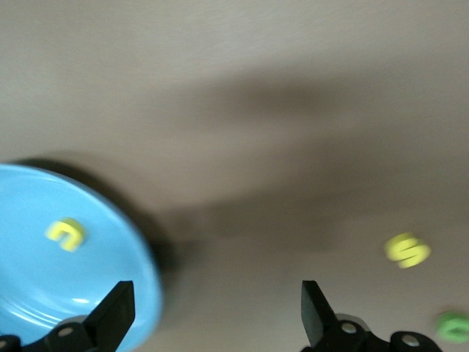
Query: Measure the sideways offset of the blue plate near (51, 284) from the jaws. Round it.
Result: 6 inches to the left.
